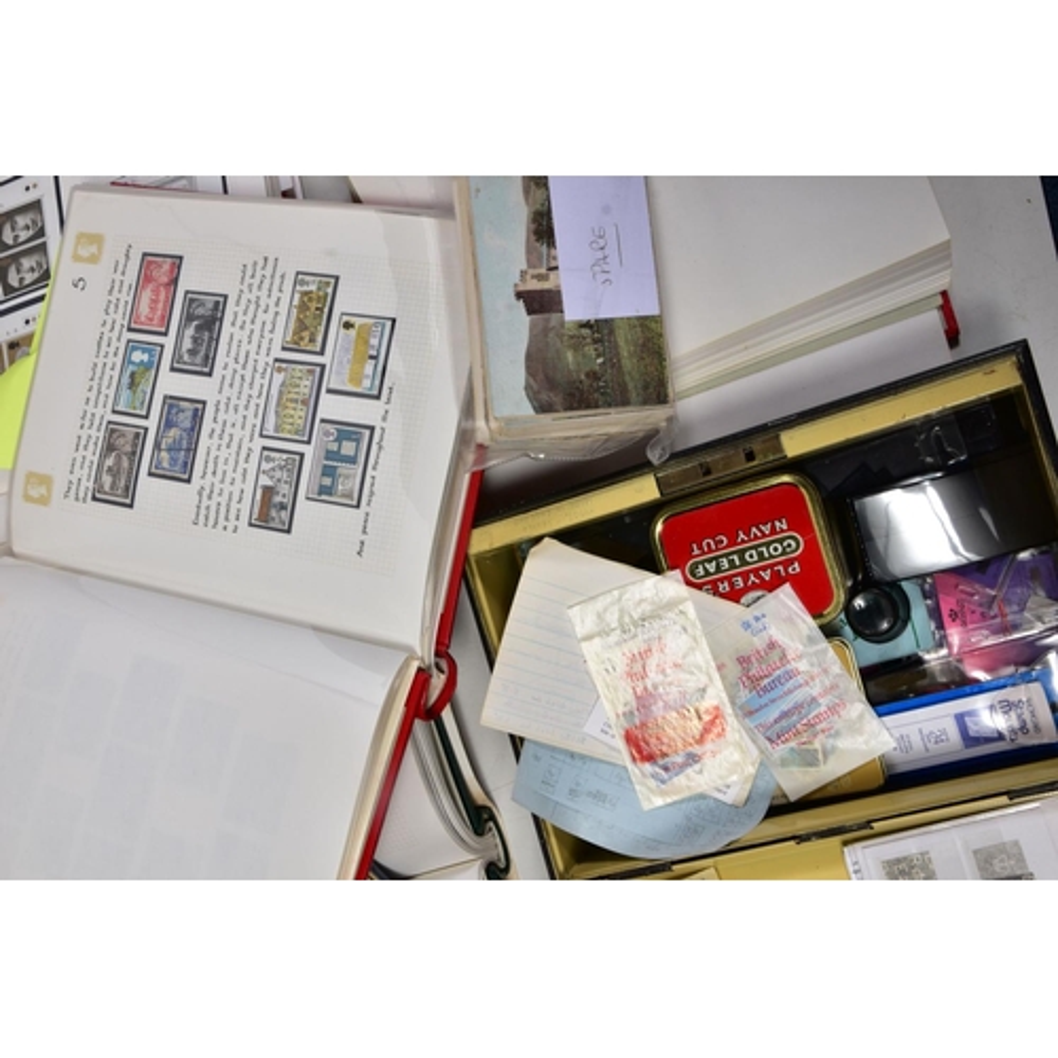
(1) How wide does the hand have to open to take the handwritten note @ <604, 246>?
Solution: 1.9 inches
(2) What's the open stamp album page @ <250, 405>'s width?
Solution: 9.6 inches
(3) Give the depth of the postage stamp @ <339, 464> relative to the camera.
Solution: 31.2 inches
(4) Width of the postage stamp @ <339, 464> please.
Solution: 1.1 inches
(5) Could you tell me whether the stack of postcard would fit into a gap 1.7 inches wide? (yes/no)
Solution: No
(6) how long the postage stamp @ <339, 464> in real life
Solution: 1.8 inches
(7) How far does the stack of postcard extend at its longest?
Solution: 6.0 inches
